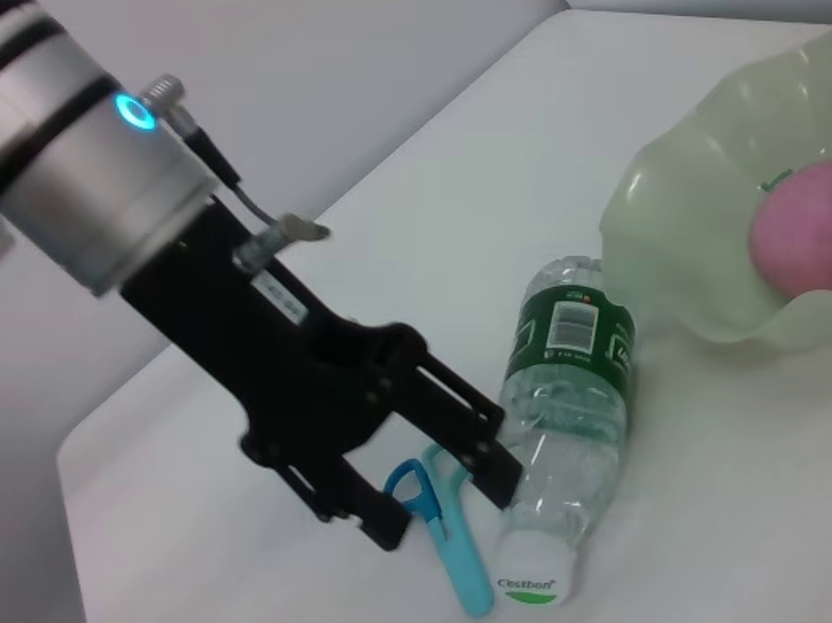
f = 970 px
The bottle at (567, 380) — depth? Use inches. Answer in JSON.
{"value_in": 16.8}
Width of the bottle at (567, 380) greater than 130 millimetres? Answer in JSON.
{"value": false}
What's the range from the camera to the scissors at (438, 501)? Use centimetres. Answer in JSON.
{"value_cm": 49.0}
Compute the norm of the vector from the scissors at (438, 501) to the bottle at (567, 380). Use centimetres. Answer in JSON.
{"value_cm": 10.9}
